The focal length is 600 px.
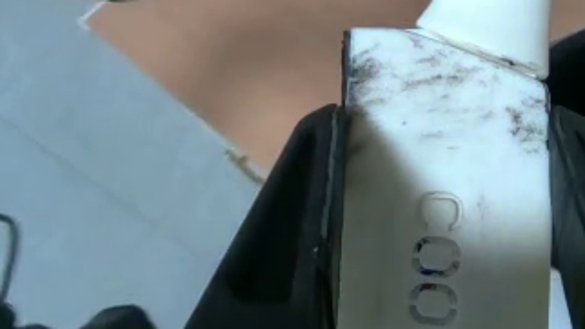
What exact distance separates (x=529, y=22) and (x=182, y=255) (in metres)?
1.331

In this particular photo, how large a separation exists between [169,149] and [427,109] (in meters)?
1.133

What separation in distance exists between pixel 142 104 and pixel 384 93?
105.9cm

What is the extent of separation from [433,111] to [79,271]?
4.158ft

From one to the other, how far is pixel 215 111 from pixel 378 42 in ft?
1.907

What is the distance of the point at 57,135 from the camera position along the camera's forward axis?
3.624 ft

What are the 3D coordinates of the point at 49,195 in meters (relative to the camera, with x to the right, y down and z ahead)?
(-0.427, 0.055, 1.165)

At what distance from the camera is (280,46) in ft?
2.341

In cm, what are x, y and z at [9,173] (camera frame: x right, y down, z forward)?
(-46.8, 1.4, 110.3)

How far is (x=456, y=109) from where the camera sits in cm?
12.6

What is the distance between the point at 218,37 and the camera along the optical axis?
31.30 inches

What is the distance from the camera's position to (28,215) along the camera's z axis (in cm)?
115.9

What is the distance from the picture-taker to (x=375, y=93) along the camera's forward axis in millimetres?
129

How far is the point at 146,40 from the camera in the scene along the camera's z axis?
35.16 inches

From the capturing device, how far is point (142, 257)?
1.349 m

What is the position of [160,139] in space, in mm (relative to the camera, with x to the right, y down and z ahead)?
(-245, -49, 1204)

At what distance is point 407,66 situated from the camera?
0.130 meters
